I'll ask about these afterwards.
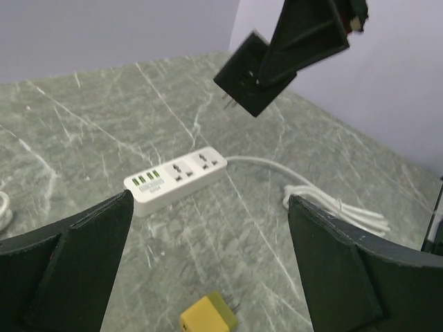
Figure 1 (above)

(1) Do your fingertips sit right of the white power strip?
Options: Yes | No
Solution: Yes
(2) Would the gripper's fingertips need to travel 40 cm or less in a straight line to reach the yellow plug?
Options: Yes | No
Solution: Yes
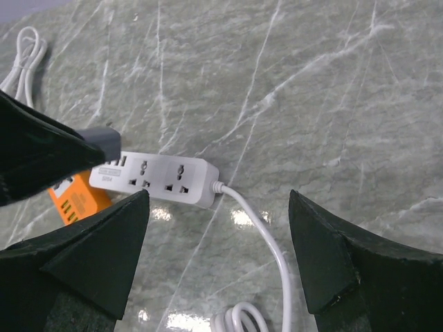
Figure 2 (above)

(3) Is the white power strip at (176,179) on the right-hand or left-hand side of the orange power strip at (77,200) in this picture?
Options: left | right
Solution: right
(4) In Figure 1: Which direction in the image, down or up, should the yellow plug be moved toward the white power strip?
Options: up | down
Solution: up
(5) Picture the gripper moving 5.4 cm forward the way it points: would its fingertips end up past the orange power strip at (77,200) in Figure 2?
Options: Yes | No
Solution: No
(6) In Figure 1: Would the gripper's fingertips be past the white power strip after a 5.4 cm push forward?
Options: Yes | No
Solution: No
